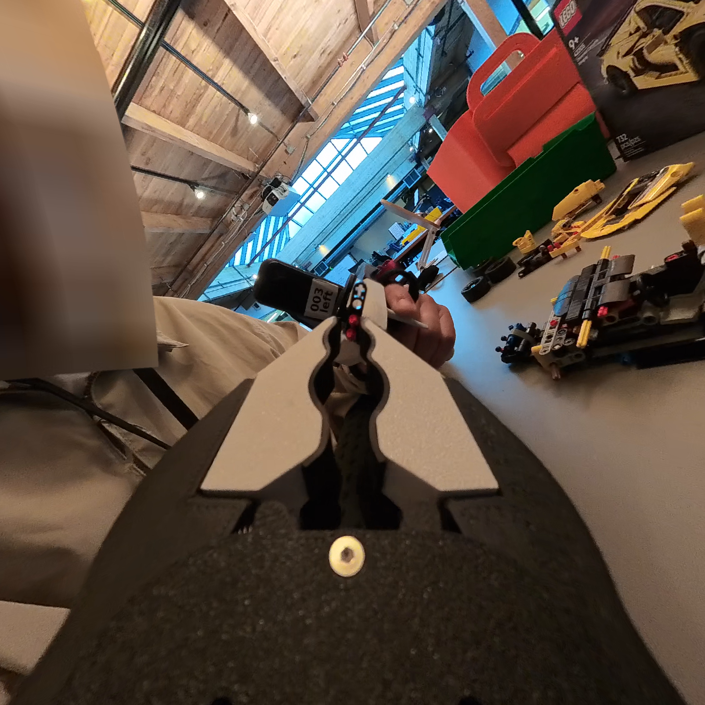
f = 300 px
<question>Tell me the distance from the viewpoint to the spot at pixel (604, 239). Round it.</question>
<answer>14 in</answer>
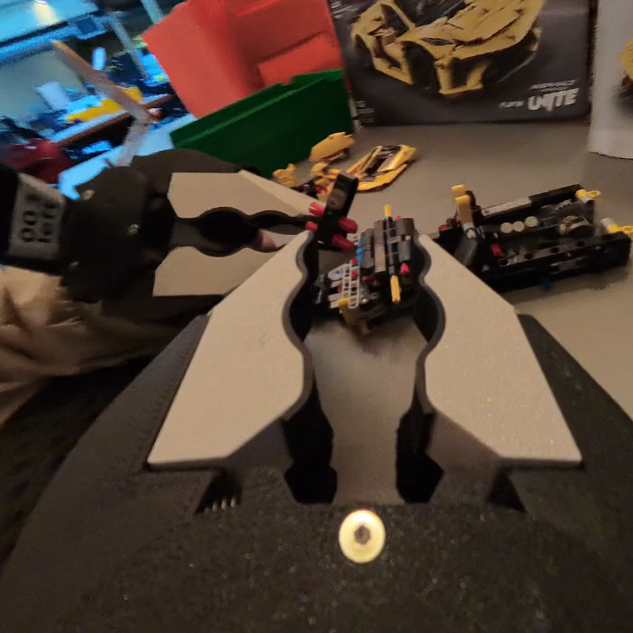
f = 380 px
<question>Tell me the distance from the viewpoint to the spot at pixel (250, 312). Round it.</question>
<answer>4 in</answer>
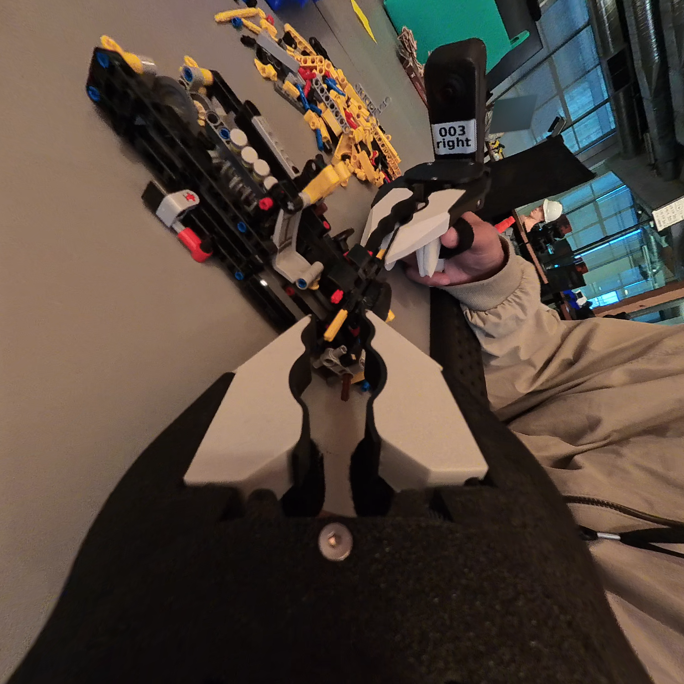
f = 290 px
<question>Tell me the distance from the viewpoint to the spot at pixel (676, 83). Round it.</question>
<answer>143 in</answer>
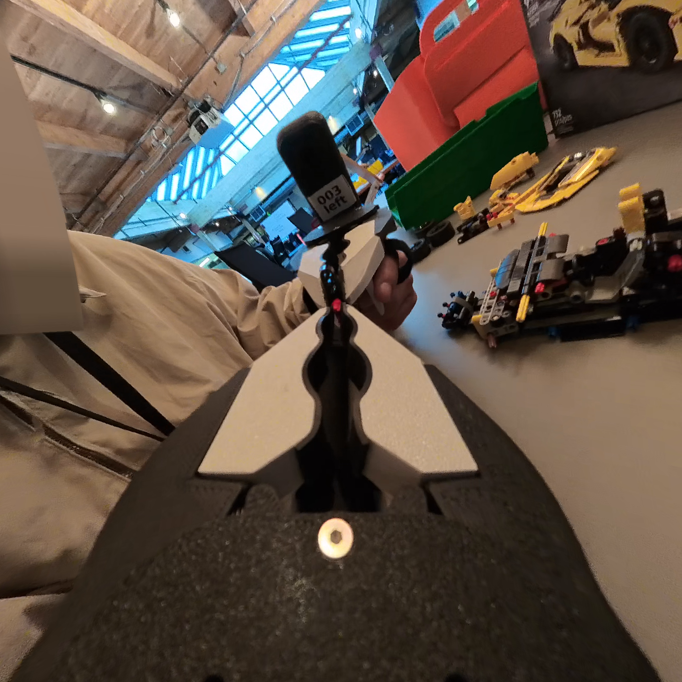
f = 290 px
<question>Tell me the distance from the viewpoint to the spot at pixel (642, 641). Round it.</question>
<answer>4 in</answer>
